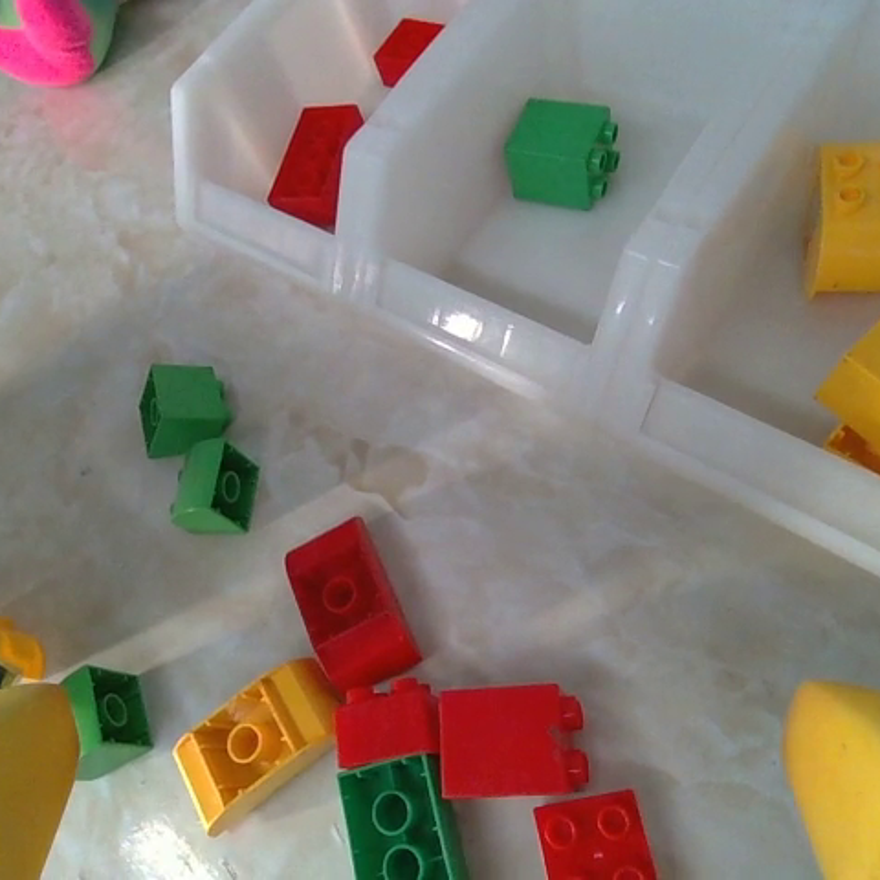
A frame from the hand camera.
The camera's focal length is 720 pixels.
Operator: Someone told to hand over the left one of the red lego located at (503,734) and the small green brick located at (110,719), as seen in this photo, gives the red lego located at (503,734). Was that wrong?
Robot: yes
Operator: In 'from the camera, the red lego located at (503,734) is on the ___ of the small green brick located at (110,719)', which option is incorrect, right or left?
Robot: left
